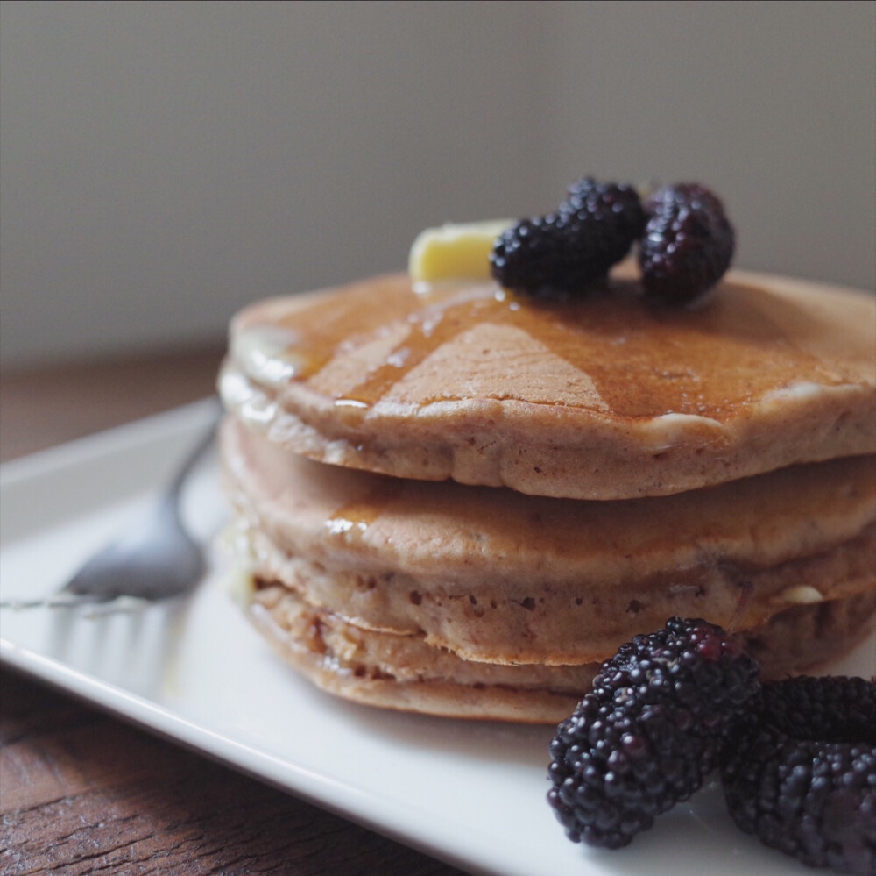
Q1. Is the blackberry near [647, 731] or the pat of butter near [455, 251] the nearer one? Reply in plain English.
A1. The blackberry is closer to the camera.

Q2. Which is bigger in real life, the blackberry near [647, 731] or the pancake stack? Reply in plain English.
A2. The bigger one is the pancake stack.

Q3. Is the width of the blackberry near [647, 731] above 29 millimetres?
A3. no

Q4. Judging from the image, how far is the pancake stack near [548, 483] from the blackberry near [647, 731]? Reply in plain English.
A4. roughly 40 millimetres

